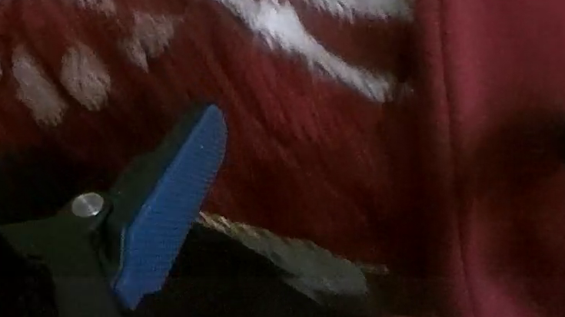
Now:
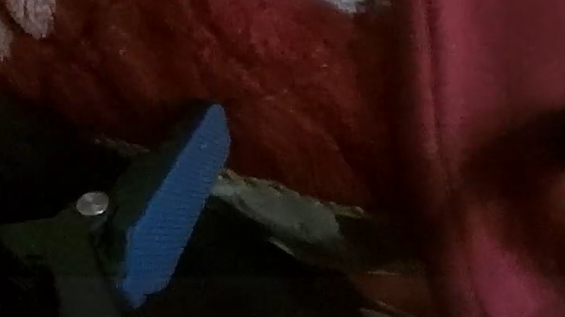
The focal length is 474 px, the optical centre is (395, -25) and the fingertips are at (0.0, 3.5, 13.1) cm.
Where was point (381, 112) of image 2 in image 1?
[406, 186]
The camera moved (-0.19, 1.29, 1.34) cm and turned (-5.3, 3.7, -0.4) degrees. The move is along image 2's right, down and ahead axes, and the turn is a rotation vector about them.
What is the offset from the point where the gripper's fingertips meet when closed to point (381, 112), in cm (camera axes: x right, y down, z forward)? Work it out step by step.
In image 1: (406, 186)
Lens distortion: too large to triangulate
Estimated depth ≈ 10.8 cm
Right of the camera = (x − centre x) × depth / focal length = (381 − 395) × 10.8 / 474 = -0.3 cm
Down from the camera = (y − centre y) × depth / focal length = (112 − (-25)) × 10.8 / 474 = 3.1 cm
Offset = (right, down, depth) − fingertips = (-0.3, 3.1, 10.8) − (0.0, 3.5, 13.1) = (-0.3, -0.4, -2.3) cm
Is that point where the fingertips would close? yes
